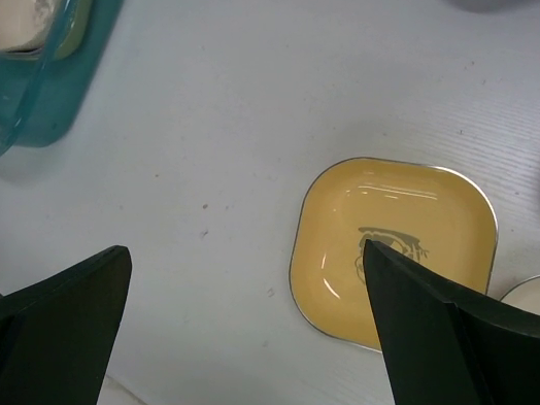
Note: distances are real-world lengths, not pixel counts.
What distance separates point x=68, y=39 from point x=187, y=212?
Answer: 23.7cm
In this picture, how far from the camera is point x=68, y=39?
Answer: 44.1cm
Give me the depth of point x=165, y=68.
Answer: 44.9cm
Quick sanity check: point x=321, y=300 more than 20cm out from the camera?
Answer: Yes
